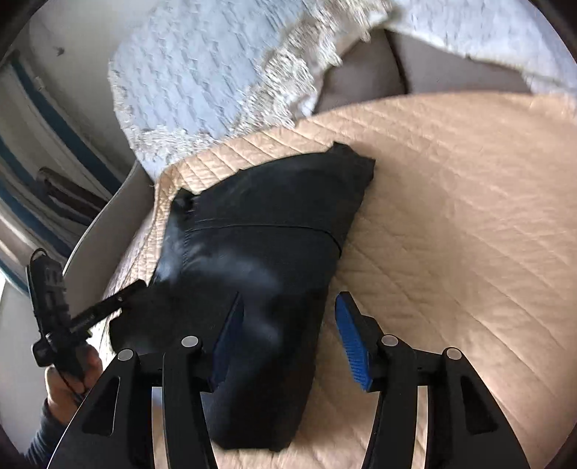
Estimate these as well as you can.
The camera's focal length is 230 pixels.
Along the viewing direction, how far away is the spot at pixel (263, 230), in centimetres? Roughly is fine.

17 cm.

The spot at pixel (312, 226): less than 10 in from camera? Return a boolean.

True

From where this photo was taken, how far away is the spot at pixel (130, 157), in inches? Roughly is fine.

44 in.

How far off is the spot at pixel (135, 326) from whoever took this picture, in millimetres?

150 mm.

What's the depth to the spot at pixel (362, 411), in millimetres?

110 mm.

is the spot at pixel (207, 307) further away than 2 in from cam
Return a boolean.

True

